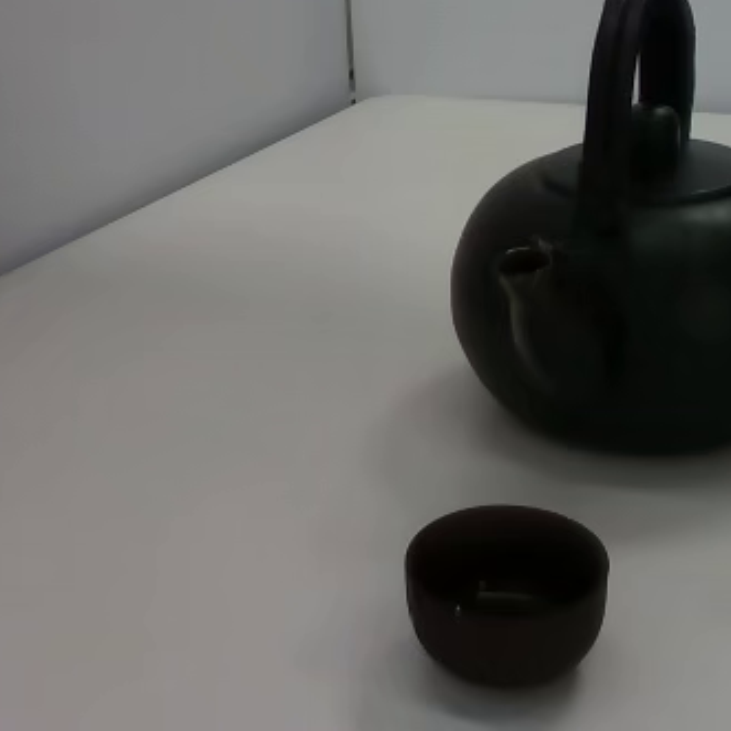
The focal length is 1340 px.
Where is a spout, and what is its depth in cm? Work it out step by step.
Pixel: (566, 338)
Endpoints: (513, 339), (606, 303)
Size in pixels = sqrt((606 - 513)^2 + (339 - 303)^2) = 100 px
Actual size ≈ 3.1 cm
Depth = focal length * actual size / size in pixels = 1340 * 3.1 / 100 = 41.5 cm
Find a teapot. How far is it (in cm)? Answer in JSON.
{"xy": [650, 279], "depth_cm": 41.0}
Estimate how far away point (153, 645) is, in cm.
36.0
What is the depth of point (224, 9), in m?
0.812
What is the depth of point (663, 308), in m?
0.409
